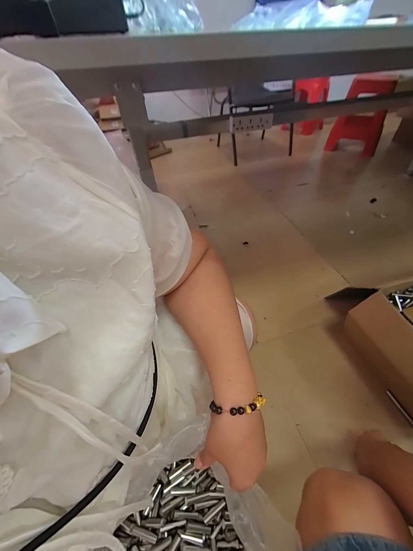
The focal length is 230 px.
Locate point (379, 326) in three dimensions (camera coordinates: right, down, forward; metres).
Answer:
(0.472, 0.139, 0.594)

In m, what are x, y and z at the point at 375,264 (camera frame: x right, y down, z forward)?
(0.758, -0.048, 0.986)

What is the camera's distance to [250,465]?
0.791ft

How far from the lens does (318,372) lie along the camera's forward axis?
72.3cm

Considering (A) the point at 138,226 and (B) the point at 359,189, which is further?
(B) the point at 359,189

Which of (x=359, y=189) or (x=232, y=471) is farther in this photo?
(x=359, y=189)

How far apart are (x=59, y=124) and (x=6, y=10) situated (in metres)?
0.30

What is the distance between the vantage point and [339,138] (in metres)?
1.79

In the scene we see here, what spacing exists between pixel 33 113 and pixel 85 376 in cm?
17.4

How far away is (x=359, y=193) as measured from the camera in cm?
142.4

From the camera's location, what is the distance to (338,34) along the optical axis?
0.876ft

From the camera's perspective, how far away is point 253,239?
1149mm

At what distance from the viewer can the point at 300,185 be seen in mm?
1513

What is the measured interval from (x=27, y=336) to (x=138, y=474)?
25.4cm

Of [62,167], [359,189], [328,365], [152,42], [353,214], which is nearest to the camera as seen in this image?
[62,167]

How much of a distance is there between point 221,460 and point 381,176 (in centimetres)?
193.3

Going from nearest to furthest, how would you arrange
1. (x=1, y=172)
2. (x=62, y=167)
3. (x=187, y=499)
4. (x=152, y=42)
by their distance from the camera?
(x=1, y=172)
(x=62, y=167)
(x=152, y=42)
(x=187, y=499)

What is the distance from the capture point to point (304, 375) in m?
0.73

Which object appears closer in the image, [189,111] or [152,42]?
[152,42]

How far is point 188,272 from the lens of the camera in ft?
1.08

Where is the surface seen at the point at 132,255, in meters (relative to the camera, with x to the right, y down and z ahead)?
(-0.056, -0.015, 0.174)

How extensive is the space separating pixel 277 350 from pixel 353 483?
0.53 metres

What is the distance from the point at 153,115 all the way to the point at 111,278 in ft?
5.16
